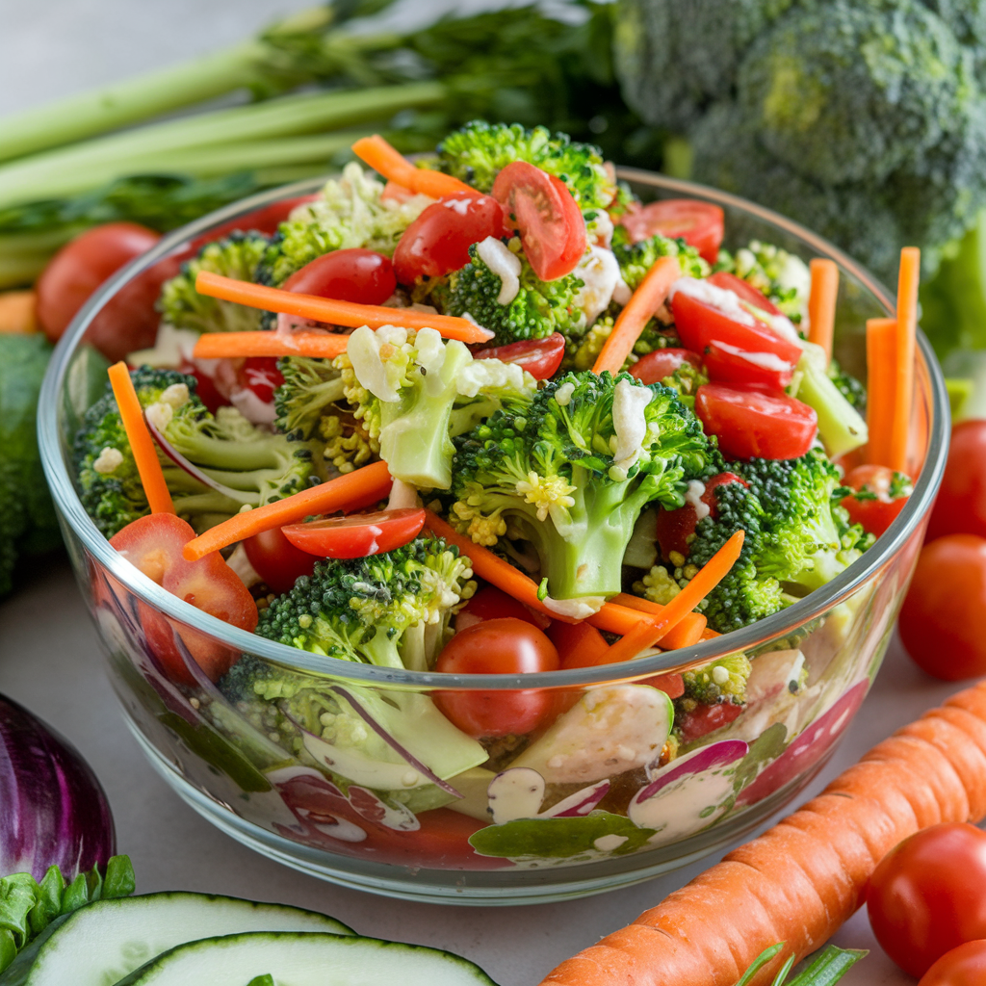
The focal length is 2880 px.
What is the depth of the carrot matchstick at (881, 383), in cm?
67.1
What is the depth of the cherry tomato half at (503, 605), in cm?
60.9
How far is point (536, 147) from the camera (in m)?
0.652
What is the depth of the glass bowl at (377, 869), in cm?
60.3
